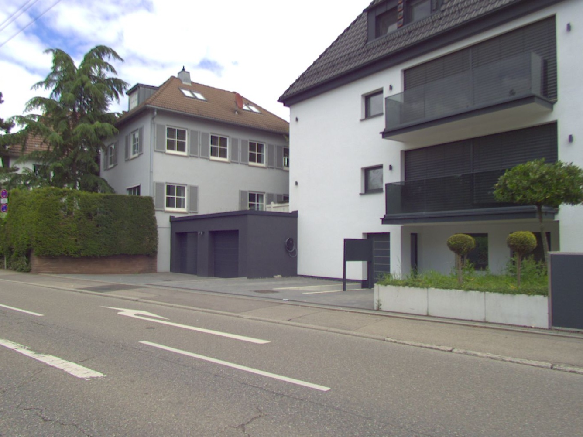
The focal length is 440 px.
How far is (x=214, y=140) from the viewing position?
26.5 metres

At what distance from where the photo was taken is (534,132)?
1218 cm

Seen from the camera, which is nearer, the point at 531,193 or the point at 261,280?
the point at 531,193

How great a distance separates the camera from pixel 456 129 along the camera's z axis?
13.5 meters

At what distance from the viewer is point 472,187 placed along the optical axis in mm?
13095

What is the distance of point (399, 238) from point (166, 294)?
7.78m

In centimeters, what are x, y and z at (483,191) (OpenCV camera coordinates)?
(535, -72, 1308)

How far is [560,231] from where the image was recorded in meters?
12.6

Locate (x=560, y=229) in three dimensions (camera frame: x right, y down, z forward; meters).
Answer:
(7.07, 0.30, 12.62)

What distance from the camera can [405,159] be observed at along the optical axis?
49.3ft

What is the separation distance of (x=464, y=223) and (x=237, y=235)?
8.40 m

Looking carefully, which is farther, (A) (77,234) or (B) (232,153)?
(B) (232,153)

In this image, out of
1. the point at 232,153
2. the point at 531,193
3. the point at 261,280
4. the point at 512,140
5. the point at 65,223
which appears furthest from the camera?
the point at 232,153

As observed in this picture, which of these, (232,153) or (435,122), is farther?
(232,153)

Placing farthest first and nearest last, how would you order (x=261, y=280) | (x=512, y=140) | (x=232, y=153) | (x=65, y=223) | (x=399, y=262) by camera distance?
1. (x=232, y=153)
2. (x=65, y=223)
3. (x=261, y=280)
4. (x=399, y=262)
5. (x=512, y=140)

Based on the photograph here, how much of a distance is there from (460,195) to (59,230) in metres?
15.3

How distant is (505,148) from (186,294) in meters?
9.43

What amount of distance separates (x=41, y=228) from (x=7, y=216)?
2.85m

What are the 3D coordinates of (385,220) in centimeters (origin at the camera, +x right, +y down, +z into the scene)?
(311, 6, 1521)

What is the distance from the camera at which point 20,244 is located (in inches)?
690

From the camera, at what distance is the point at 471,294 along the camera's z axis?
8448mm

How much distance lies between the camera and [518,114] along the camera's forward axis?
40.3ft

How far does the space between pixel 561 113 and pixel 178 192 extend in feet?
68.5
